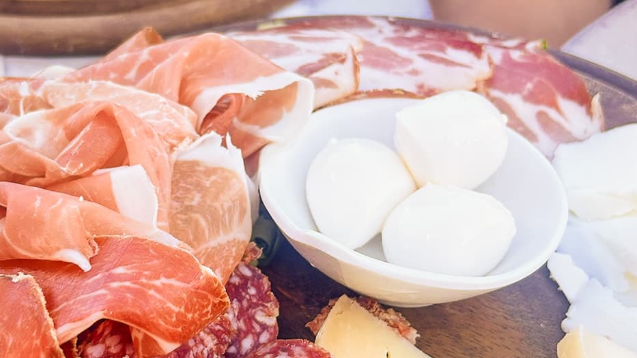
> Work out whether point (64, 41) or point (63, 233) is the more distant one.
point (64, 41)
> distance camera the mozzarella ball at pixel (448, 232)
0.375 m
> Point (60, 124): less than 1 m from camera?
yes
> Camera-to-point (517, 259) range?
0.385 m
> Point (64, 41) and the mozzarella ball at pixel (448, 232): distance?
0.269 m
